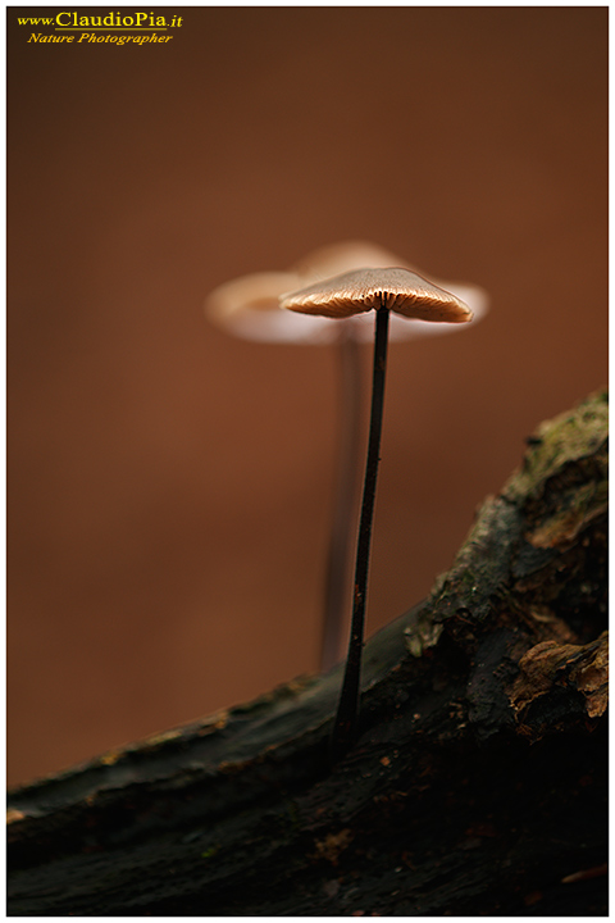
Between the mushroom located at (350, 305) and the tan mushroom cap located at (377, 295), the bigger item is the mushroom.
The estimated depth of the tan mushroom cap located at (377, 295) from the camera is 0.11m.
The object referred to as the mushroom stem located at (364, 546) is roughly 0.08m long.
From the mushroom located at (350, 305) to the mushroom stem located at (364, 546) it is 0.04m.
